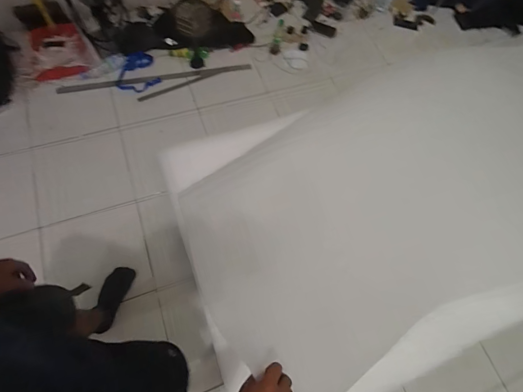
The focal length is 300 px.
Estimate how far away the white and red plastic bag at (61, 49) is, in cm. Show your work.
Opposite edges: (33, 68), (93, 57)
Physical size ≈ 31.7 cm
Size in the image = √((93 - 33)² + (68 - 57)²) = 61 px
Depth = focal length × physical size / size in the image = 300 × 31.7 / 61 = 155.9 cm
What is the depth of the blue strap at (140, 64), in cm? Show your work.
Opposite edges: (116, 81), (162, 81)
Physical size ≈ 24.8 cm
Size in the image = 162 - 116 = 46 px
Depth = focal length × physical size / size in the image = 300 × 24.8 / 46 = 161.7 cm
